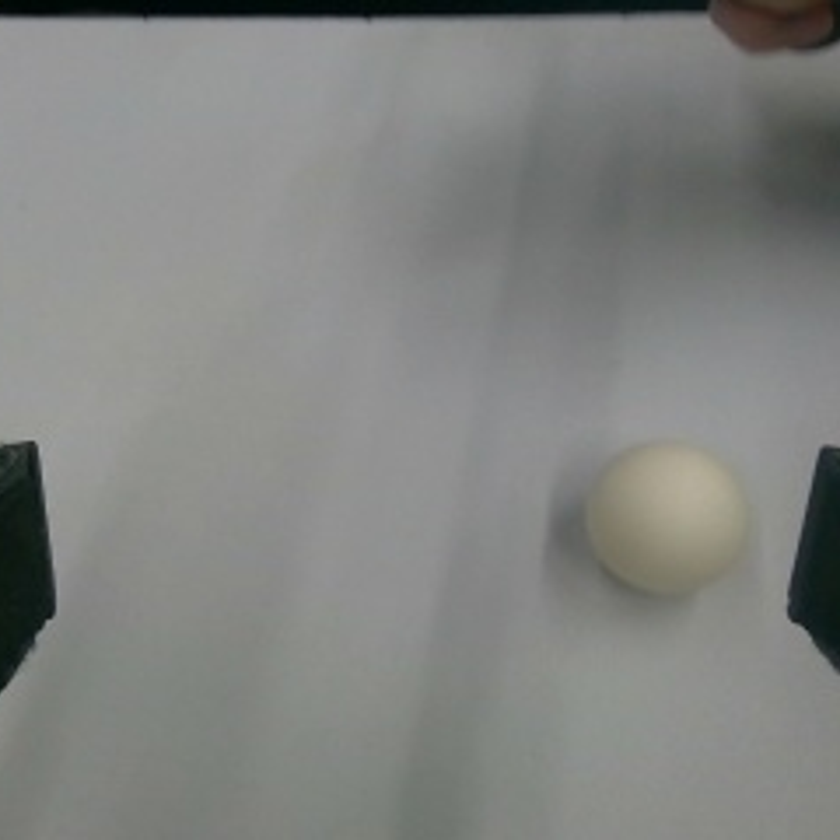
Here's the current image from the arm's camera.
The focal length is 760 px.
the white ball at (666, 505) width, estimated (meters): 0.04
